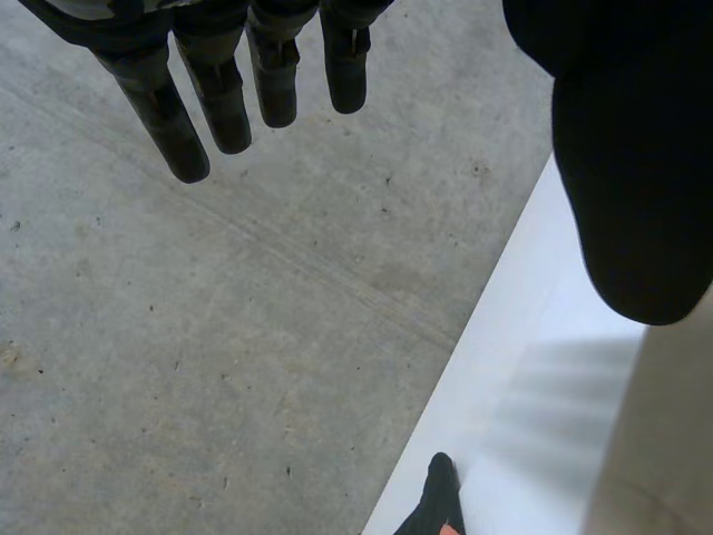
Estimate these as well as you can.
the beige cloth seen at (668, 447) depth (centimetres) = 17.2
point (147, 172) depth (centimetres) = 50.3
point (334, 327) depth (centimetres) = 49.9
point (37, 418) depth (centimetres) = 44.0
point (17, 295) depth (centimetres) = 45.9
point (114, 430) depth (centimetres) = 44.7
